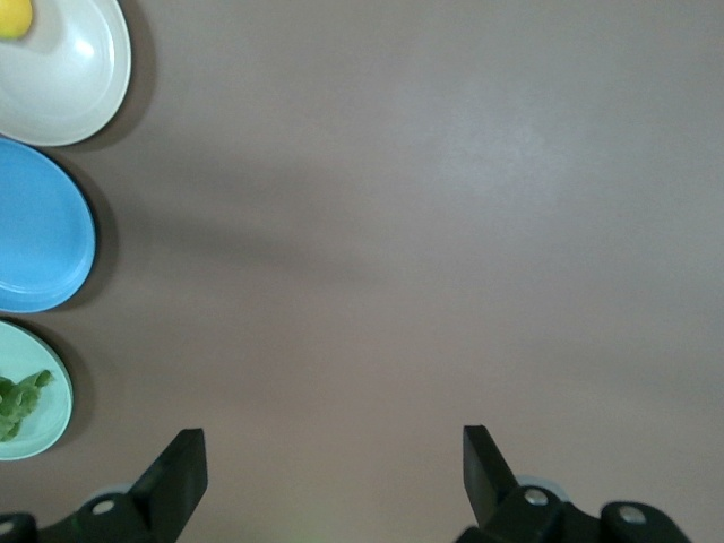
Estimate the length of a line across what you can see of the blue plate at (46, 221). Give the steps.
Real span ≈ 17.1 cm
Edges: (47, 158), (47, 308)
Apparent span = 308 − 158 = 150 px
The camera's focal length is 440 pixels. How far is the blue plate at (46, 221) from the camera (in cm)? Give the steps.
Depth = focal length × real span / apparent span = 440 × 17.1 / 150 = 50.2 cm
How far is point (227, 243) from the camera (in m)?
0.513
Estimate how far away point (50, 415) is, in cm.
55.7
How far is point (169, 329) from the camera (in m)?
0.541
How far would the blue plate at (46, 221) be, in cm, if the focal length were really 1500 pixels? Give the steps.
Depth = focal length × real span / apparent span = 1500 × 17.1 / 150 = 171.0 cm
